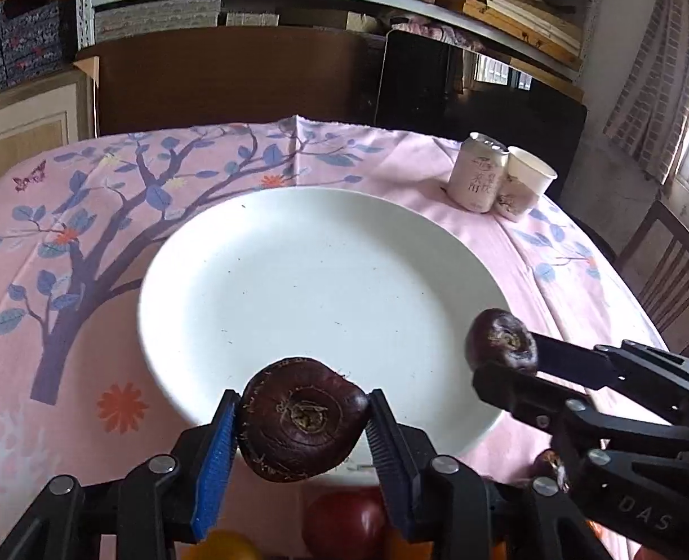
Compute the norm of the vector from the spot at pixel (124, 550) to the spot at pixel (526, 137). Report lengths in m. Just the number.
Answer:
1.510
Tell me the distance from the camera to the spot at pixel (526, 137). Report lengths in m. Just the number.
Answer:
1.172
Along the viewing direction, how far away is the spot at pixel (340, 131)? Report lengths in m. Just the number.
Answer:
0.513
